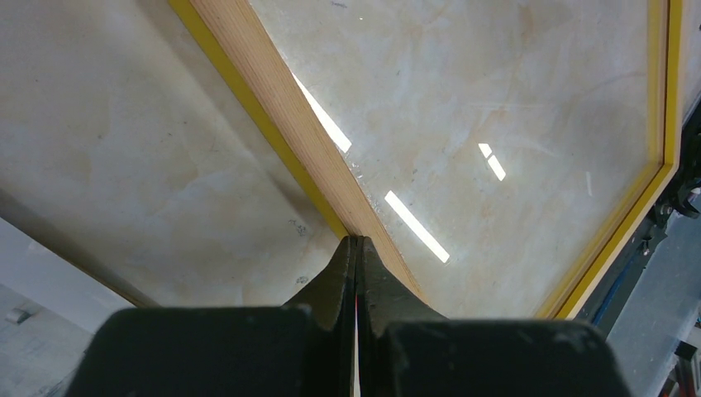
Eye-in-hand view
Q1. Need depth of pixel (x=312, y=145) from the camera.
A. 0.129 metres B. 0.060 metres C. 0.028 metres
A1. A. 0.129 metres

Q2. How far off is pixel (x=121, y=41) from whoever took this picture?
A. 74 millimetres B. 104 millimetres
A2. B. 104 millimetres

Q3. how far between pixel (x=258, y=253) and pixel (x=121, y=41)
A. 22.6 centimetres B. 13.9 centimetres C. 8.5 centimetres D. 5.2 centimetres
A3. C. 8.5 centimetres

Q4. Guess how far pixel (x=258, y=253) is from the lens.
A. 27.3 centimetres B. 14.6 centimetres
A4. B. 14.6 centimetres

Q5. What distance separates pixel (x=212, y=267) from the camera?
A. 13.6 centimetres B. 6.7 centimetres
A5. A. 13.6 centimetres

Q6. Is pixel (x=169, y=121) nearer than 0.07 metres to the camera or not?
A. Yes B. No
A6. B. No

